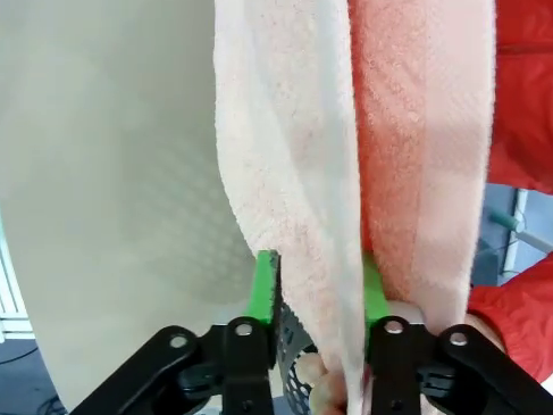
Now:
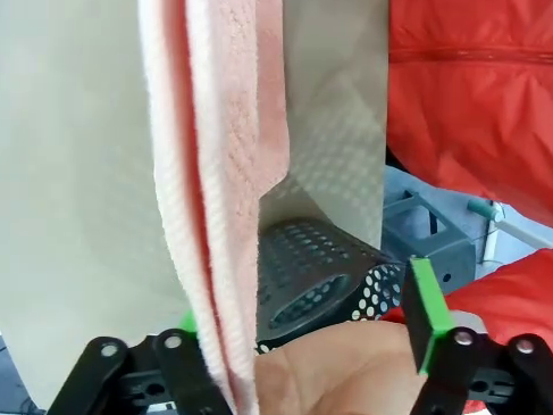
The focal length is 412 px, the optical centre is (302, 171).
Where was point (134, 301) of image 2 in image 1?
[174, 305]
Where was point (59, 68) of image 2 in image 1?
[106, 72]
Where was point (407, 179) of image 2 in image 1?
hidden
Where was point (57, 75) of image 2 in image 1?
[104, 79]
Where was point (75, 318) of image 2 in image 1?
[113, 322]
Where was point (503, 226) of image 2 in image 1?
[523, 237]
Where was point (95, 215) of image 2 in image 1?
[139, 219]
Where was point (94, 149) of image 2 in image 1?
[140, 153]
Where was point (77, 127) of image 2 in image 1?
[124, 132]
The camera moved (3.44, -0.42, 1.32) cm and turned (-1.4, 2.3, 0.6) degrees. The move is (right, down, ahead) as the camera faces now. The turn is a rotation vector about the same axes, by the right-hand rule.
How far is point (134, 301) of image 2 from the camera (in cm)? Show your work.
Match in image 1: (174, 305)
Lens distortion: too large to triangulate
Depth by eye ≈ 51.9 cm
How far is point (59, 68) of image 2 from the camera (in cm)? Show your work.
Match in image 1: (106, 72)
Lens distortion: too large to triangulate
Depth by eye ≈ 41.7 cm
